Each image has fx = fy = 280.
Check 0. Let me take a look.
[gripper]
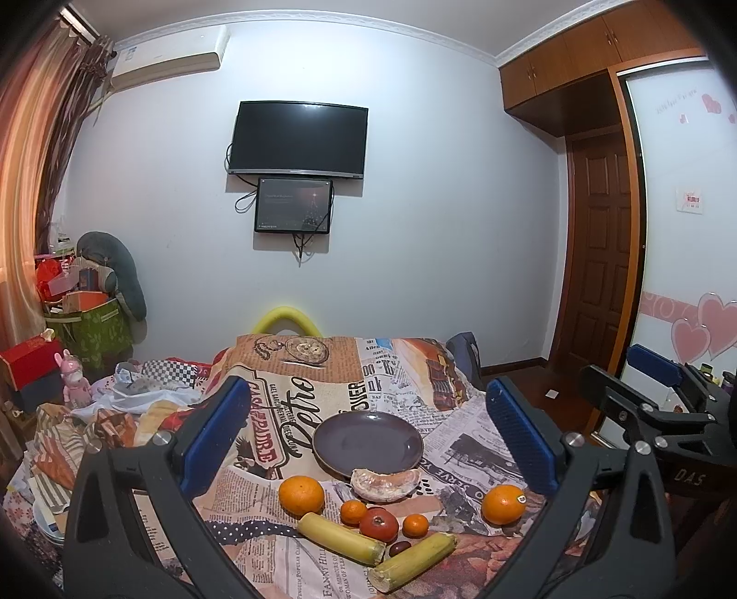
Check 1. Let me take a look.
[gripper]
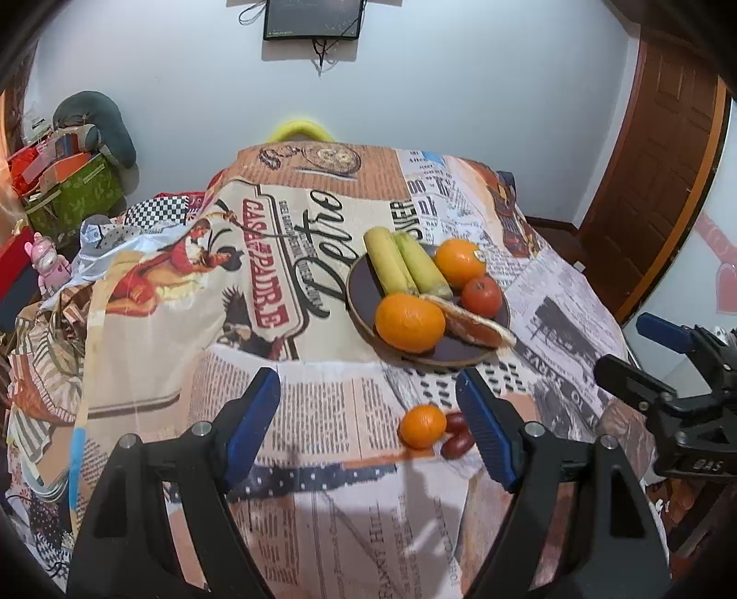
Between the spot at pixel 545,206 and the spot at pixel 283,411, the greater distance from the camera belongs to the spot at pixel 545,206.
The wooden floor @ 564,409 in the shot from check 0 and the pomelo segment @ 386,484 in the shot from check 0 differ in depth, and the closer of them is the pomelo segment.
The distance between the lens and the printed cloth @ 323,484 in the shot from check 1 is 0.17 m.
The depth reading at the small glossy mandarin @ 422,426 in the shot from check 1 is 0.20 m.
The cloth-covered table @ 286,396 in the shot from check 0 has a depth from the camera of 0.60 m.
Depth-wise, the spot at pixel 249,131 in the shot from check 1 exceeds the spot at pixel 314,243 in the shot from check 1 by 0.68 m.
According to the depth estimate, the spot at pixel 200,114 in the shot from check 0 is 1.16 m from the camera.
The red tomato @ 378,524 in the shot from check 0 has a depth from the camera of 0.26 m.
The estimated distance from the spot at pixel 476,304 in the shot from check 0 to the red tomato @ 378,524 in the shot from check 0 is 1.76 m.
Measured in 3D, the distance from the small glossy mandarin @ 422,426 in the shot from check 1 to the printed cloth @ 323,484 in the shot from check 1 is 0.09 m.
